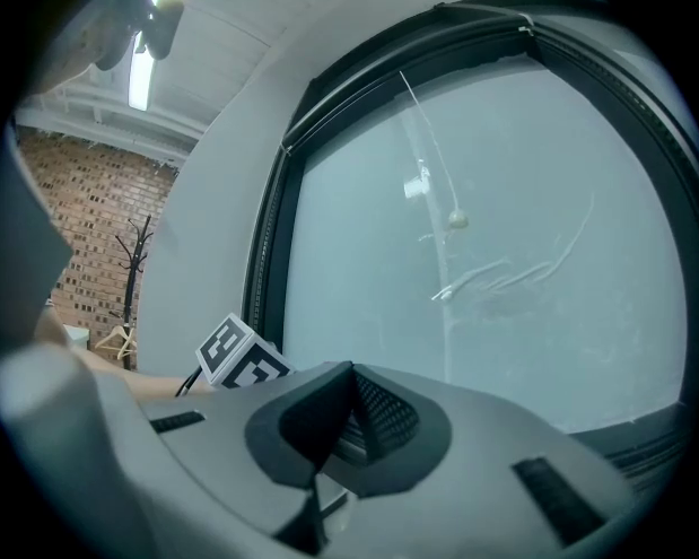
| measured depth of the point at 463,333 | 18.2 cm |
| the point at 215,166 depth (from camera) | 39.7 cm |
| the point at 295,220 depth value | 50.8 cm |
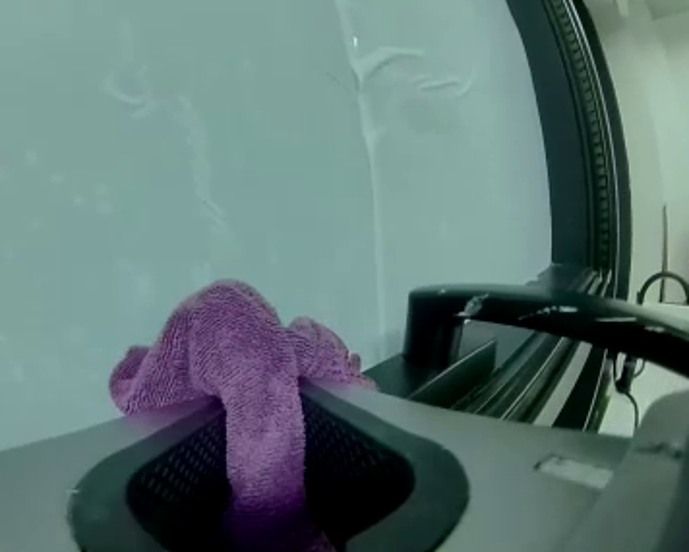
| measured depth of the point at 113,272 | 8.9 cm |
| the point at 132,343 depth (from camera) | 9.8 cm |
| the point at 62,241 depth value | 7.5 cm |
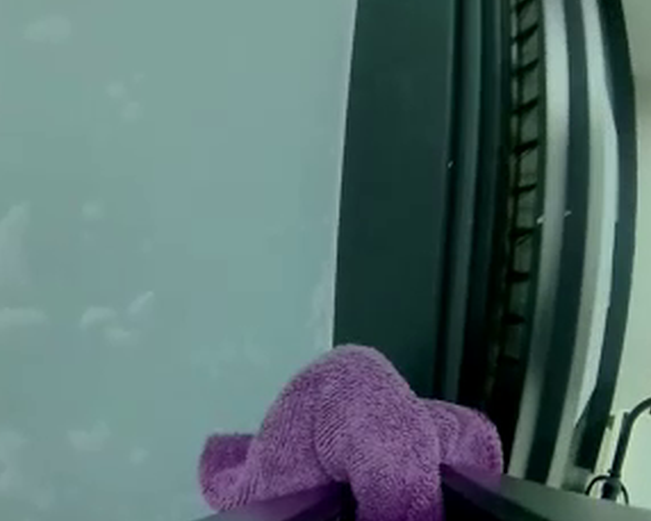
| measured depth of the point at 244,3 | 11.5 cm |
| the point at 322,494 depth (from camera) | 8.4 cm |
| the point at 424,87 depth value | 12.3 cm |
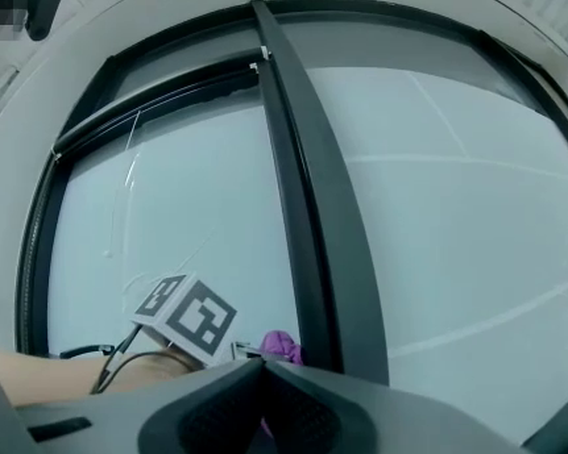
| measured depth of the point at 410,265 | 32.8 cm |
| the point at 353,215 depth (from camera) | 28.2 cm |
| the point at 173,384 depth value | 5.9 cm |
